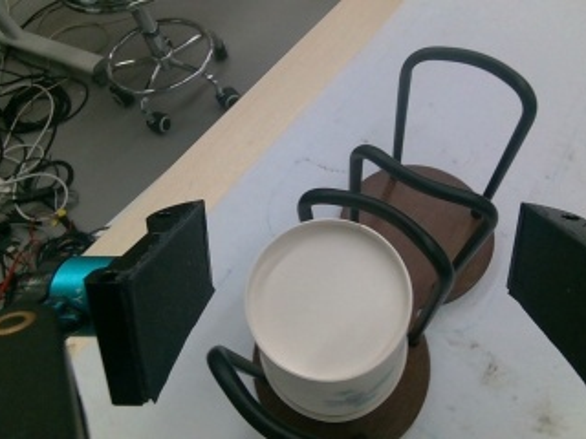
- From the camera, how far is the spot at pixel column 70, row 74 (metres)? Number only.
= 1.365
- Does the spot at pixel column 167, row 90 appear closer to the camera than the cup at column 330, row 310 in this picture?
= No
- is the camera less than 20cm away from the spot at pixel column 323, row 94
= No
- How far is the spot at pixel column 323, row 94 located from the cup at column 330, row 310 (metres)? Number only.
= 0.270
